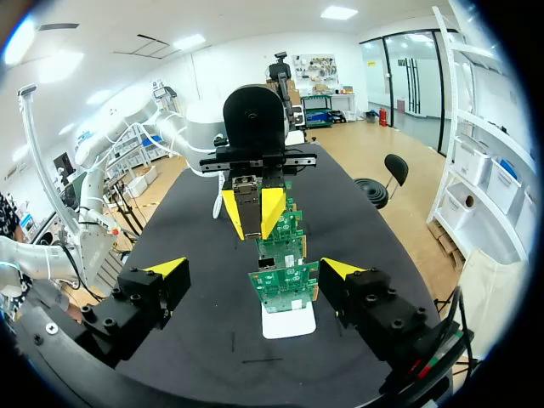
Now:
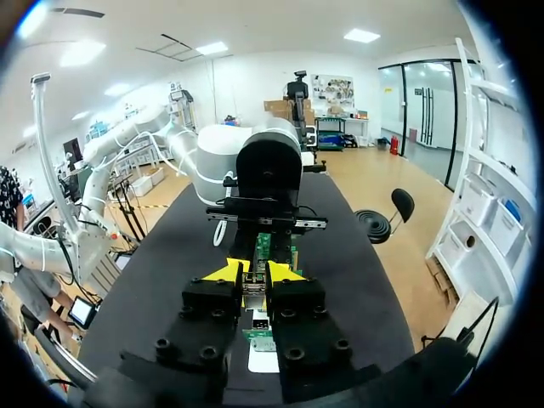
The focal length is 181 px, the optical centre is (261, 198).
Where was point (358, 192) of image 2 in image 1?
[352, 163]
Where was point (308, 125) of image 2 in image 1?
[295, 105]
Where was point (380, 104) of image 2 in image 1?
[364, 78]
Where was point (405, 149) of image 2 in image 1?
[394, 120]
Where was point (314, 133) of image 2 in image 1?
[302, 113]
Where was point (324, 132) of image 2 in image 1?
[311, 110]
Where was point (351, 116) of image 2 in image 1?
[336, 92]
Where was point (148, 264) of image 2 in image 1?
[151, 249]
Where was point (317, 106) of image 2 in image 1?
[301, 86]
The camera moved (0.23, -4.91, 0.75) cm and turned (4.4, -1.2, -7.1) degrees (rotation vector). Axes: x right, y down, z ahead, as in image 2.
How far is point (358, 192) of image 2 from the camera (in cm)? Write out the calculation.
Match in image 1: (352, 163)
Lens distortion: too large to triangulate
Depth by eye ≈ 209.2 cm
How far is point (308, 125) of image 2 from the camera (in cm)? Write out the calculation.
Match in image 1: (295, 105)
Lens distortion: too large to triangulate
Depth by eye ≈ 345.6 cm
